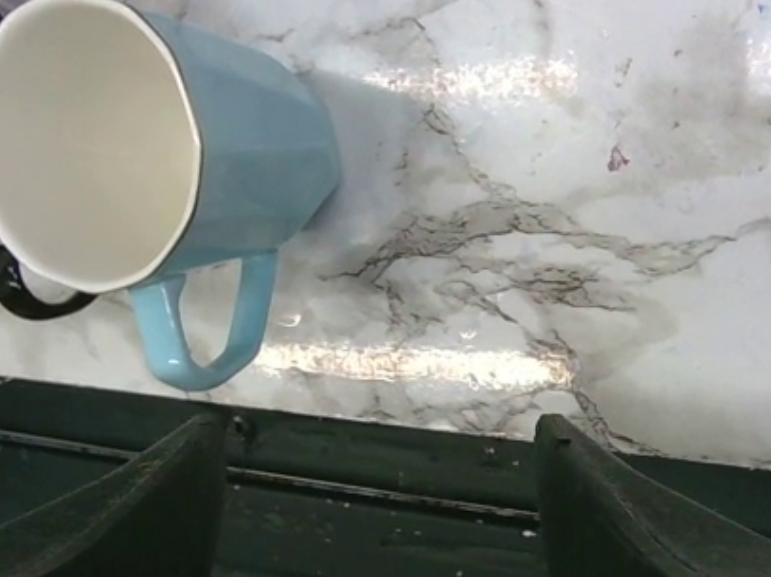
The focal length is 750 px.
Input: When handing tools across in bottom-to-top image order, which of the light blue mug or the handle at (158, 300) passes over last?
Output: the light blue mug
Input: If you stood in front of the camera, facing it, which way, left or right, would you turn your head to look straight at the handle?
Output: right
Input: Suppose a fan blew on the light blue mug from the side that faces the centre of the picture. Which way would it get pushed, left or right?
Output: left
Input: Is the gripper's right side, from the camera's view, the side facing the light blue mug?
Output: no
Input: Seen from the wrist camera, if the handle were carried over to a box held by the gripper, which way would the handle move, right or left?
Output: right
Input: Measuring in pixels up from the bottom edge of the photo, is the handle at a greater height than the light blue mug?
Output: no
